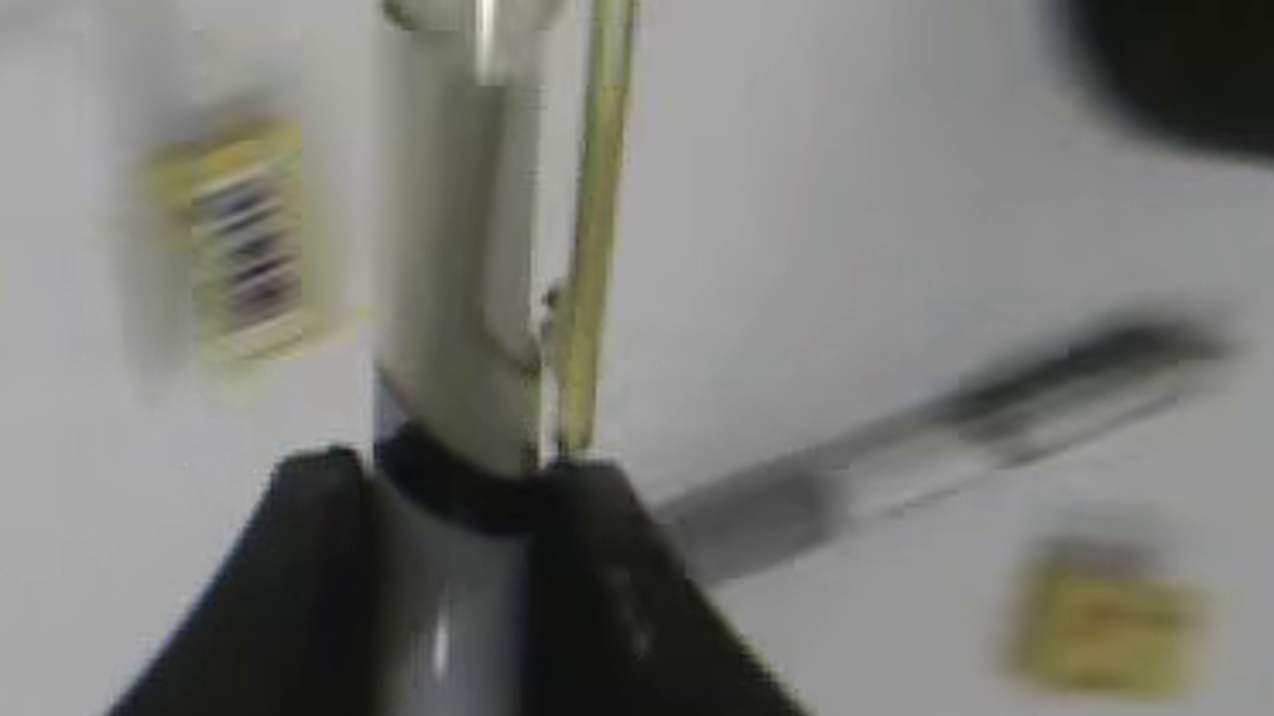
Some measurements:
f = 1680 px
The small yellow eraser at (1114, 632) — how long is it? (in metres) Estimated 0.034 metres.
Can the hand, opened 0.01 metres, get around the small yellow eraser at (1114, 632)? no
